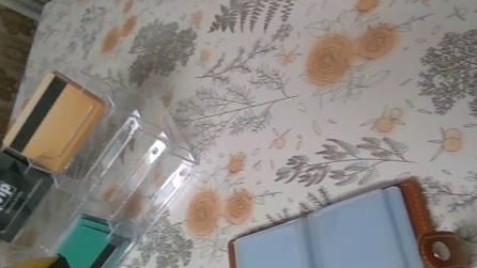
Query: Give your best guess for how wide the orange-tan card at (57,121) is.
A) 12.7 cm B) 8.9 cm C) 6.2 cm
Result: C) 6.2 cm
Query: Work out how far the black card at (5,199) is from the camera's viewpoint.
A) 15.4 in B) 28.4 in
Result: A) 15.4 in
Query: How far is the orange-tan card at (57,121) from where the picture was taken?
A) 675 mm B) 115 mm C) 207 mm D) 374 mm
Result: D) 374 mm
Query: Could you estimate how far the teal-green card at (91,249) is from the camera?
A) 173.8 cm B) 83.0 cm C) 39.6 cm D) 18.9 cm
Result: C) 39.6 cm
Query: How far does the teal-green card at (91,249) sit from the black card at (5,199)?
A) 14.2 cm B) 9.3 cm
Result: B) 9.3 cm
